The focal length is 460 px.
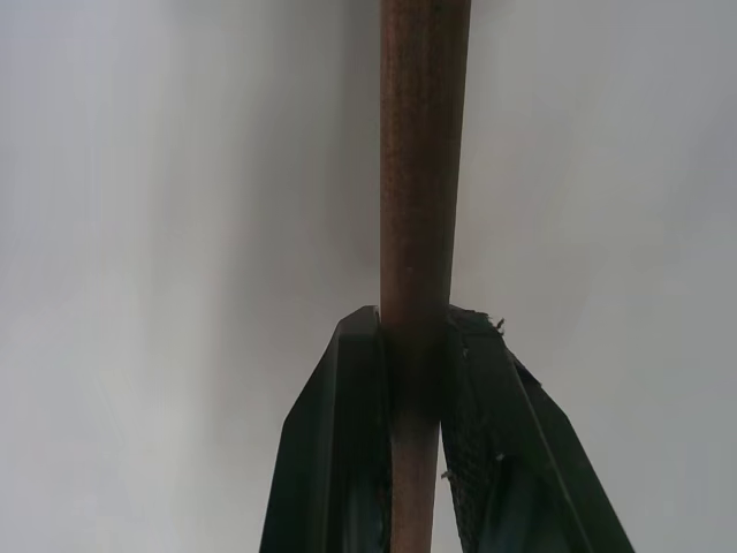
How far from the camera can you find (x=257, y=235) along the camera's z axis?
0.403 ft

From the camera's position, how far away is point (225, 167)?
11.9cm

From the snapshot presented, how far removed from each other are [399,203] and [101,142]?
96 millimetres

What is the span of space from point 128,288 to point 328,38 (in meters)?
0.092

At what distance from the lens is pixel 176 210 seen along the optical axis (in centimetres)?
12.5

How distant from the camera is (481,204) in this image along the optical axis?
0.345 feet

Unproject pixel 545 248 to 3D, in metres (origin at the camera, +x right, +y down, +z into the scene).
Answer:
(0.042, -0.007, 0.108)

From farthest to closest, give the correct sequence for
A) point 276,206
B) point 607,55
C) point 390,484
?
point 276,206
point 607,55
point 390,484

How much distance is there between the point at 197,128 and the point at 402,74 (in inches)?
2.79

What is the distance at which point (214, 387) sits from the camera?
13.9 centimetres

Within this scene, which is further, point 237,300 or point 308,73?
point 237,300

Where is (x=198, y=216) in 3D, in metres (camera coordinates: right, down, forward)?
(-0.047, -0.017, 0.124)

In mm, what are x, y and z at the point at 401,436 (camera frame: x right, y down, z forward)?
(6, 30, 87)

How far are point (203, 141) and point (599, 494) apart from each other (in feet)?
0.373

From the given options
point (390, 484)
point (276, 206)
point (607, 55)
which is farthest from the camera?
point (276, 206)

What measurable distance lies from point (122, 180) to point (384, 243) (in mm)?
89

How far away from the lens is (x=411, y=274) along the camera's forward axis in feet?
0.249

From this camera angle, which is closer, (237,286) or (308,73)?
(308,73)

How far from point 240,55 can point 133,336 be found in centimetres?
9.0

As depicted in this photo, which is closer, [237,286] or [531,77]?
[531,77]

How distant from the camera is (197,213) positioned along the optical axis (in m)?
0.124

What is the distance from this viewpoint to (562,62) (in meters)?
0.096

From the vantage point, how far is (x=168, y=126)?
4.63 inches
